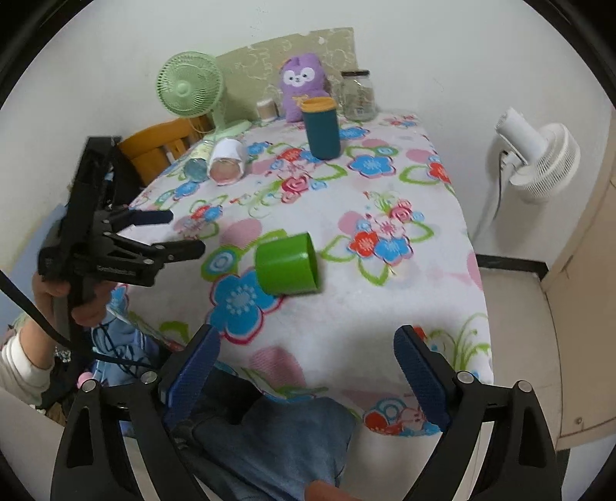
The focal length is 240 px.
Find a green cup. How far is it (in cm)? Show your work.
Location: (285, 263)
Edges: (281, 238), (291, 294)
Size in pixels = sqrt((291 - 281)^2 + (294 - 238)^2) = 57 px
Real size ≈ 4.9 cm
Depth = focal length * real size / size in pixels = 240 * 4.9 / 57 = 20.6 cm
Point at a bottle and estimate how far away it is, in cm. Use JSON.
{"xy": [358, 93], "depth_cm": 47.1}
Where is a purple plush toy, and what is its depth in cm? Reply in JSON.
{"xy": [302, 80], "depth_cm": 51.1}
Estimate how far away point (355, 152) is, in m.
0.399
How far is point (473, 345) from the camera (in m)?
0.154
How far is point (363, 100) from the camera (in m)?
0.482
